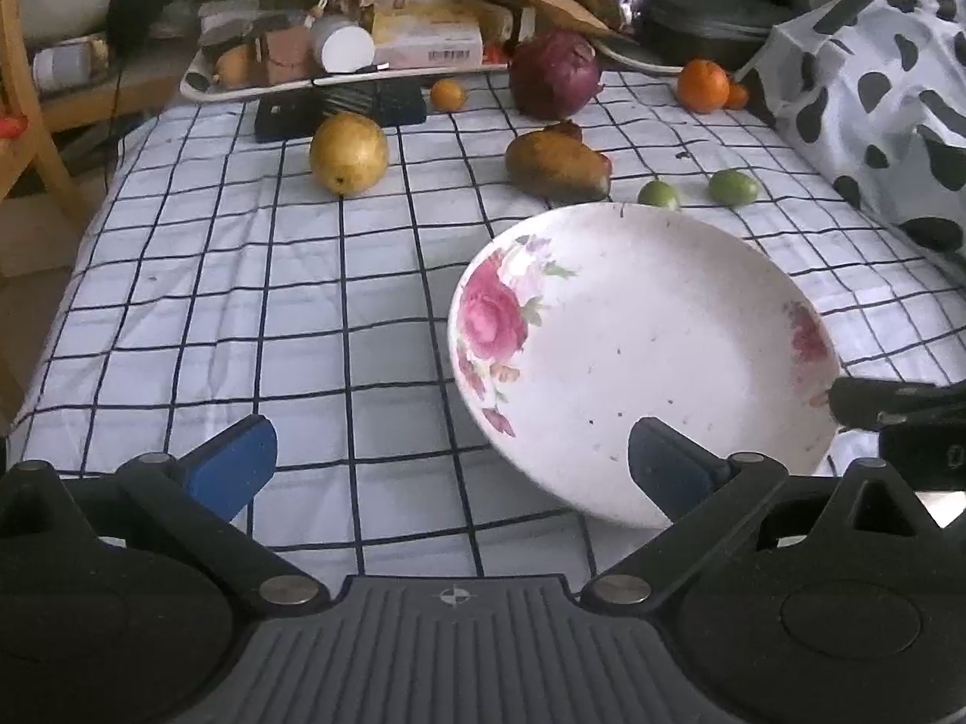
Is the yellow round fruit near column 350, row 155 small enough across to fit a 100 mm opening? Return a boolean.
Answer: true
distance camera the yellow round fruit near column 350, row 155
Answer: 355 mm
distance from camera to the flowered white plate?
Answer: 299 mm
